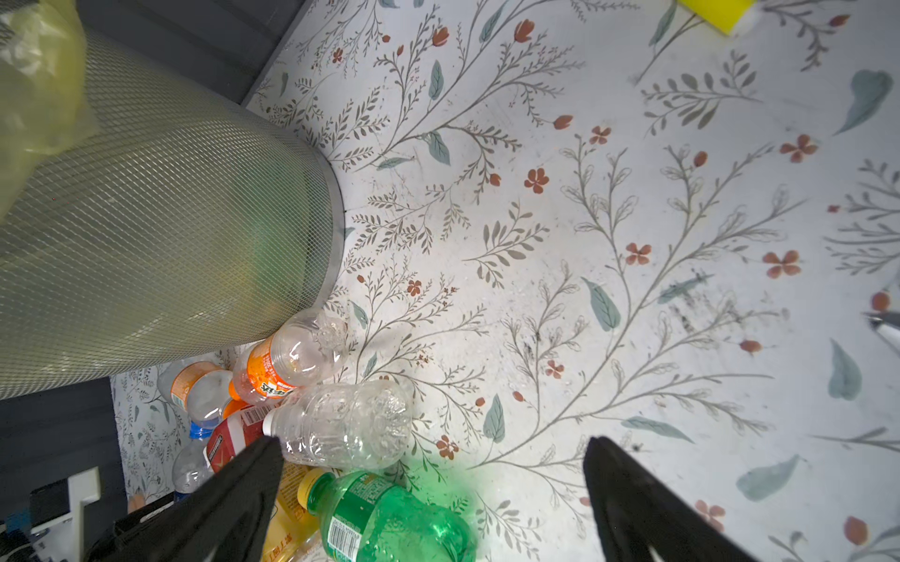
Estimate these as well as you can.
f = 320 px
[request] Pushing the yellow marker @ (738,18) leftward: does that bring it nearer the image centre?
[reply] yes
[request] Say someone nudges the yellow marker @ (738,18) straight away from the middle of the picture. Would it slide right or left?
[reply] right
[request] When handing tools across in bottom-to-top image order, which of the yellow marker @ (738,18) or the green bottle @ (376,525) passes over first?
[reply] the green bottle
